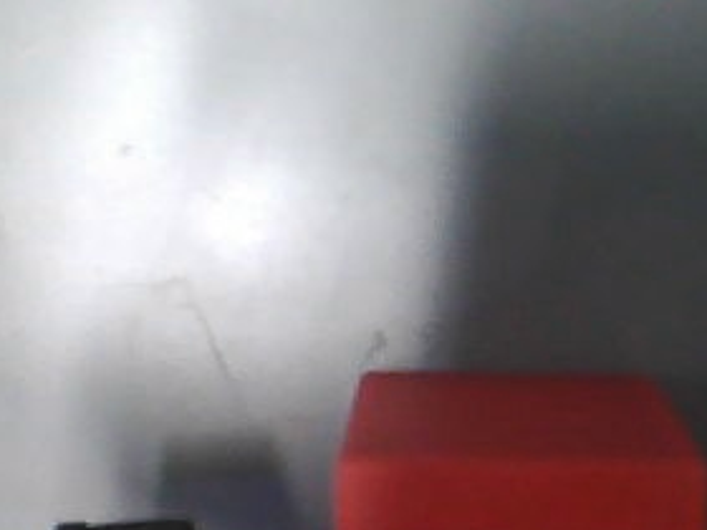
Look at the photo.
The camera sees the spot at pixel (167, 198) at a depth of 0.14 meters.
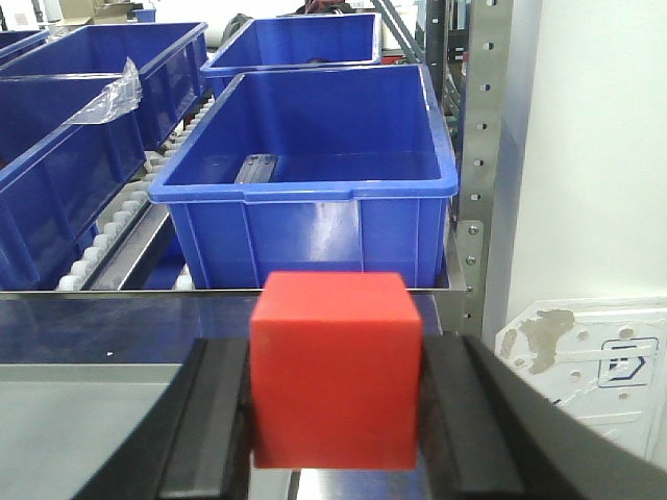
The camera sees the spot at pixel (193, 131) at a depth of 0.73 meters.
